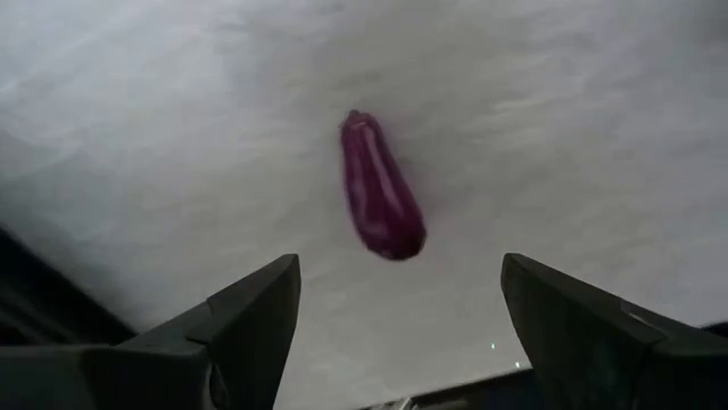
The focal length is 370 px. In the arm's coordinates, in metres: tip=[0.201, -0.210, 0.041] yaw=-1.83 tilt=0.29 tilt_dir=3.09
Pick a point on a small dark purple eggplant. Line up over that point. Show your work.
Small dark purple eggplant: pixel (381, 199)
Spot straight below the gripper: (392, 222)
Offset right in the picture ≈ -0.004 m
Offset up in the picture ≈ 0.007 m
Picture right, in the arm's axes = (cos(yaw), sin(yaw)) = (cos(-1.83), sin(-1.83)) = (-0.256, -0.967)
Picture up, in the arm's axes = (-sin(yaw), cos(yaw)) = (0.967, -0.256)
Move = offset right * picture right + offset up * picture up = -0.004 * (-0.256, -0.967) + 0.007 * (0.967, -0.256) = (0.008, 0.002) m
New position = tip + move = (0.201, -0.210) + (0.008, 0.002) = (0.209, -0.208) m
Length of the move = sqrt(0.008^2 + 0.002^2) = 0.008 m
Lined up to begin with (within 0.02 m)? 0.008 < 0.02, so yes
